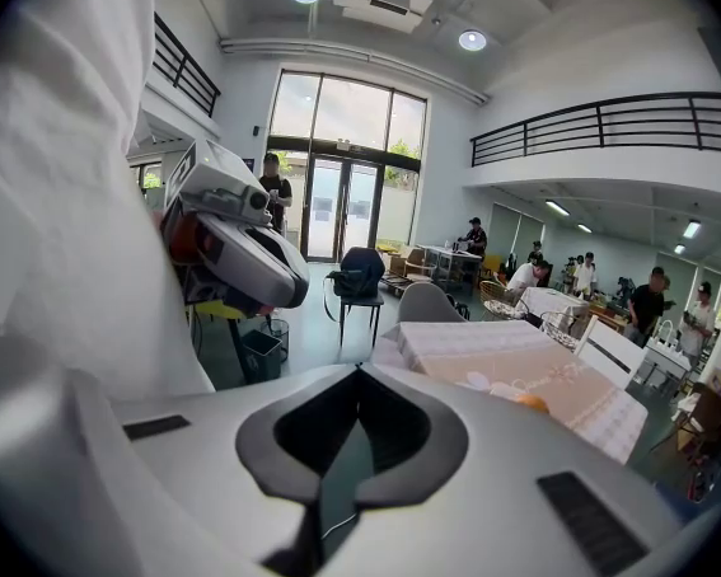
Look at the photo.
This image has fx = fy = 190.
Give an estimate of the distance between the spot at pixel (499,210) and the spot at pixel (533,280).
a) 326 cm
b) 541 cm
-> a)
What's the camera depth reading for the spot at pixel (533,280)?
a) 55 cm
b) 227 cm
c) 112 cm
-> b)
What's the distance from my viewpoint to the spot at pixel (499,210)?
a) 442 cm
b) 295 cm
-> a)
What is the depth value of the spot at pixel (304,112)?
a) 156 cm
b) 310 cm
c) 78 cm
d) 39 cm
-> b)
